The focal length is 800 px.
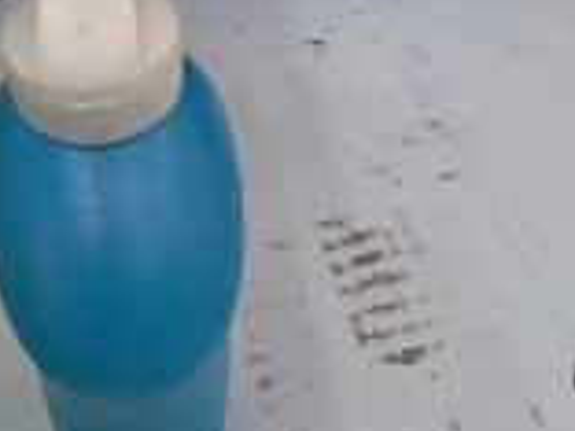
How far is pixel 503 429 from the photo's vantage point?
0.31 meters

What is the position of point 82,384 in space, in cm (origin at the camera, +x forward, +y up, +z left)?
(14.6, -3.2, 3.8)

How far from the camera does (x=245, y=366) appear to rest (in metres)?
0.31

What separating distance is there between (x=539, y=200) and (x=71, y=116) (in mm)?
281

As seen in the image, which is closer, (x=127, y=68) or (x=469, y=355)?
(x=127, y=68)

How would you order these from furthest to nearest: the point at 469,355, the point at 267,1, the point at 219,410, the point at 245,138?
the point at 267,1 > the point at 245,138 > the point at 469,355 > the point at 219,410

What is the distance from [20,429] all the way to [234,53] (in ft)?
0.73

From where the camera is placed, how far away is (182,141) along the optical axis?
14.7cm

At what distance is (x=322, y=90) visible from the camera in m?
0.41

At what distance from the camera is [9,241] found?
14.3 cm

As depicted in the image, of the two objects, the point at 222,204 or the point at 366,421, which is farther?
the point at 366,421

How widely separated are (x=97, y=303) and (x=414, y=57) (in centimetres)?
31.7

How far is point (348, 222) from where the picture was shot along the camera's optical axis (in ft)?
1.17

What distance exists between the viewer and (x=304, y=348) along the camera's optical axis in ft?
1.04

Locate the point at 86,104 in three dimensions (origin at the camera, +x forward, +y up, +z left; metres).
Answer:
(0.132, 0.019, 0.034)

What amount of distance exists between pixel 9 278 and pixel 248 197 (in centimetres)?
22.0

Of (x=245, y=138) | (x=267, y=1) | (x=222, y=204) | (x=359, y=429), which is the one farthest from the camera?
(x=267, y=1)

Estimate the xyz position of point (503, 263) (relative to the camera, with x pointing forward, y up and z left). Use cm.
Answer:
(35.2, -1.9, -8.5)

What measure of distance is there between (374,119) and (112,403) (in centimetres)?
27.1

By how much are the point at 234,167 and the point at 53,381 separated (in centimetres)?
5.5

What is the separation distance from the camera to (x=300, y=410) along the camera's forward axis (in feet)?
0.99

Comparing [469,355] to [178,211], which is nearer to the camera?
[178,211]

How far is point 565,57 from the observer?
0.43 meters
